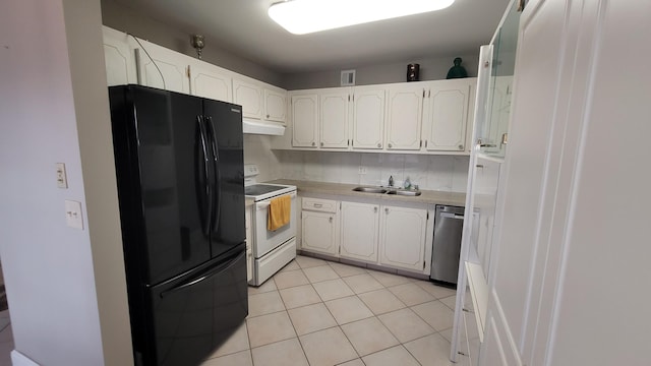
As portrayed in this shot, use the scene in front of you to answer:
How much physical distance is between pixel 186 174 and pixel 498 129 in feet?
5.43

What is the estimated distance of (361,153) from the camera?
3.45 m

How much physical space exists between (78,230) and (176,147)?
22.8 inches

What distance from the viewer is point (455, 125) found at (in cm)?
275

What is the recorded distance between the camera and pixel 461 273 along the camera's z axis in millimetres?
1667

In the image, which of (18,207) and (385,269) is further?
(385,269)

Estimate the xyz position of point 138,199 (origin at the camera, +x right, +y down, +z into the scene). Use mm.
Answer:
(-945, 85, 1335)

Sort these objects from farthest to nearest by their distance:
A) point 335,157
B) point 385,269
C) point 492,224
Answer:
point 335,157 > point 385,269 > point 492,224

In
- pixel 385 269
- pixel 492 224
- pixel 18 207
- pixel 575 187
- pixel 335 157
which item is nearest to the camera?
pixel 575 187

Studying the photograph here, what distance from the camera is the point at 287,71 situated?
3689 millimetres

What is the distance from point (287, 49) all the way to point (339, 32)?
70 centimetres

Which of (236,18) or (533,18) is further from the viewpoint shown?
(236,18)

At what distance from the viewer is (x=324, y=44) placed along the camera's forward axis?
2605 mm

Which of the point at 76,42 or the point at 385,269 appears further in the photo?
the point at 385,269

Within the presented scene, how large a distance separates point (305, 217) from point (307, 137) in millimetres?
1015

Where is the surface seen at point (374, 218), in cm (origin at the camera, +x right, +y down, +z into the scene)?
(56, 40, 298)

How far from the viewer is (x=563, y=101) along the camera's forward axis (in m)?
0.49

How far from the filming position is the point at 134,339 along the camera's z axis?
1.46 m

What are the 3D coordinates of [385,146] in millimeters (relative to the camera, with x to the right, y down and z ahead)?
(692, -420, 3064)

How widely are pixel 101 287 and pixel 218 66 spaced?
2.09 metres

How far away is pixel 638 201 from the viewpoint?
0.30 meters

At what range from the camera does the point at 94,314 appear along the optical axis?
4.16ft

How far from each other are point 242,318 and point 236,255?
530 mm
